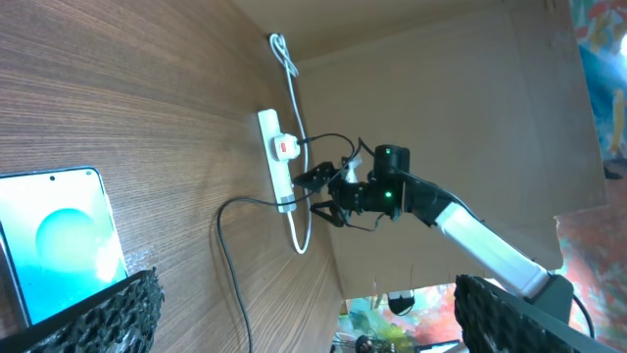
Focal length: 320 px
Along the viewing direction, how far away is the spot at pixel (x=85, y=309)? In inches, please. -> ~2.7 in.
I need to know which of the spot at pixel (x=146, y=262) and the spot at pixel (x=397, y=82) is farther from the camera. -> The spot at pixel (x=397, y=82).
Can you tell if the spot at pixel (x=322, y=266) is more than 75 in away from the camera? Answer yes or no. -> No.
In this image, which is closer: the spot at pixel (x=444, y=317) or the spot at pixel (x=314, y=314)? -> The spot at pixel (x=314, y=314).
Tell me the distance from the viewpoint to the spot at pixel (x=535, y=245). In inches, please. -> ~35.1 in.
What's the distance between the spot at pixel (x=444, y=317) and the spot at pixel (x=146, y=262)? In inches, please. -> ~86.5 in.
